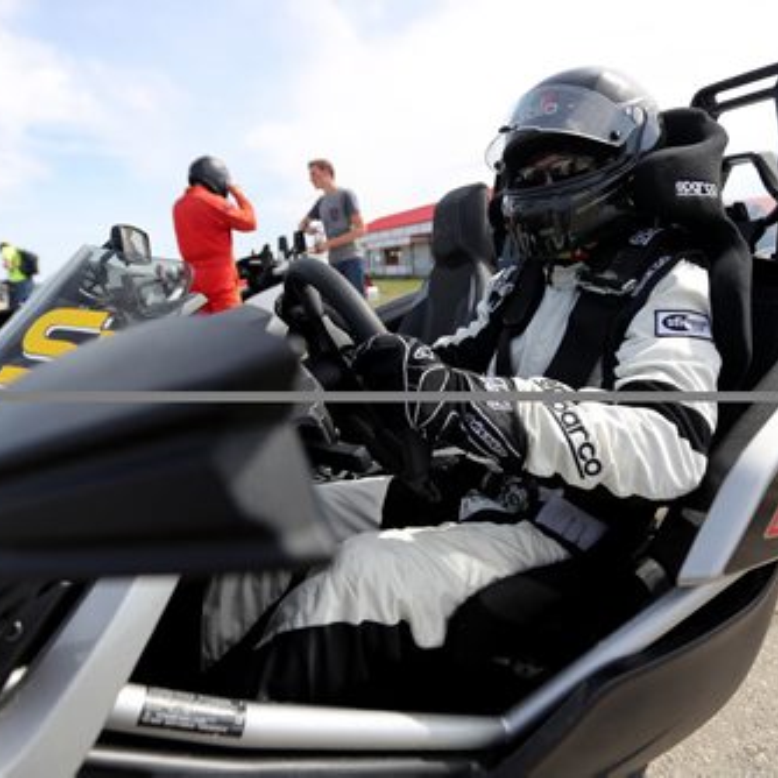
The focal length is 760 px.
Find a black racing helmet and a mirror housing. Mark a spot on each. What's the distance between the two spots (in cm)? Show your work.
Black racing helmet: pixel (571, 159), depth ~ 114.0 cm
Mirror housing: pixel (124, 462), depth ~ 39.3 cm
Difference across the image ~ 55.3 cm
Depth difference = 114.0 - 39.3 = 74.7 cm
Total distance = sqrt(difference across the image**2 + depth difference**2) = sqrt(55.3**2 + 74.7**2) = 92.9 cm
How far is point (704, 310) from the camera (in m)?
1.01
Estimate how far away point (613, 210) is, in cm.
112.4
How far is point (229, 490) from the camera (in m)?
0.39
